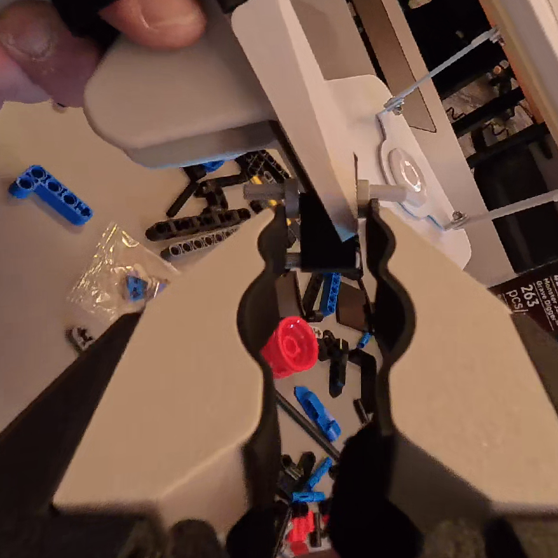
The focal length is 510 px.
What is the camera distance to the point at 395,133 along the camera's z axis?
0.51 m

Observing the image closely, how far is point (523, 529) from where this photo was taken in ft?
0.20

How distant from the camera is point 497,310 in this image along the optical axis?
0.09 meters

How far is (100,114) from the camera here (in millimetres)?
134

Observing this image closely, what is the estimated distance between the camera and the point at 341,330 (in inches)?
13.74

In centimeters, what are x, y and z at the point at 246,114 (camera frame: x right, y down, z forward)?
(-0.7, -4.3, 13.2)

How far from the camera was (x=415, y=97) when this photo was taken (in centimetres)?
61.2

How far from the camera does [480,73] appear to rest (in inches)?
76.76

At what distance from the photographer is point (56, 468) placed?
0.07 meters

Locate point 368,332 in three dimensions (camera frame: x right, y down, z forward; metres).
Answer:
(0.067, 0.038, 0.366)

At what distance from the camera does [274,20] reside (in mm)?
118
